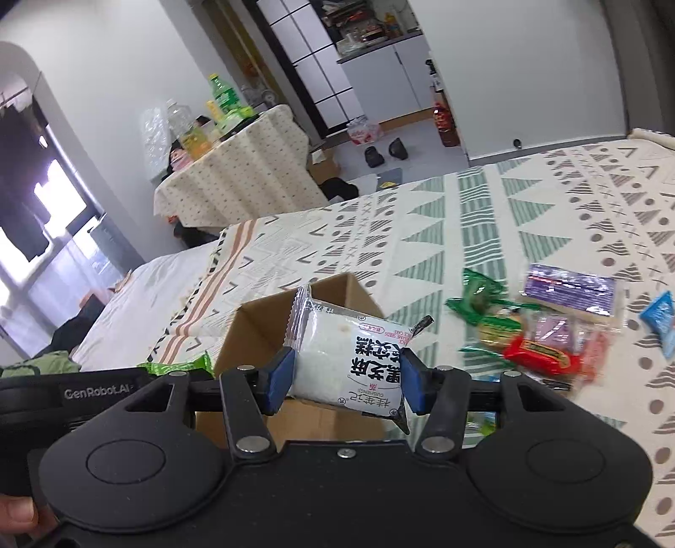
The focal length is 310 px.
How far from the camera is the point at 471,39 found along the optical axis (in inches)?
41.15

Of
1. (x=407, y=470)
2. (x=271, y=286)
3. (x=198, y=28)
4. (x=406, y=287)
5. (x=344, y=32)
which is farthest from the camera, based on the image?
(x=344, y=32)

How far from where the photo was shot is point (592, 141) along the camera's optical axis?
1094 millimetres

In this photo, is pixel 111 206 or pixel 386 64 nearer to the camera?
pixel 111 206

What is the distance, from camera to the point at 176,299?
30.00 inches

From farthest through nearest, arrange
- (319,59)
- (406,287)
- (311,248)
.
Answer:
1. (319,59)
2. (311,248)
3. (406,287)

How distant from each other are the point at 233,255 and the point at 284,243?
7.03 inches

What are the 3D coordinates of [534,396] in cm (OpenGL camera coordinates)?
(5.4, -3.4, -7.3)

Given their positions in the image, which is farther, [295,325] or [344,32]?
[344,32]

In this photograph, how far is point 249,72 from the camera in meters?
2.74

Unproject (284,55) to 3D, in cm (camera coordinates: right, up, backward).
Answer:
(-64.4, 233.4, -267.0)

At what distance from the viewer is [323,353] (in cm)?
13.5

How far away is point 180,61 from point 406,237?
176.0 centimetres

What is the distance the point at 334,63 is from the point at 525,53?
2212mm

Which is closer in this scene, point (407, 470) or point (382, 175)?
point (407, 470)

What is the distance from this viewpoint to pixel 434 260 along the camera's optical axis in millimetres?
432

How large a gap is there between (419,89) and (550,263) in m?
2.49

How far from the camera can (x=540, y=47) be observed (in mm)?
925

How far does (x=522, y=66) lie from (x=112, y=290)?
325.2 centimetres

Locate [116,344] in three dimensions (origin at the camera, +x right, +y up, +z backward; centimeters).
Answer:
(-70.5, -20.7, -76.3)

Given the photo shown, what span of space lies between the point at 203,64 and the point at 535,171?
1.80 metres

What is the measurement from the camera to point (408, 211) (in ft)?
1.84

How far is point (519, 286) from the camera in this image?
1.062ft
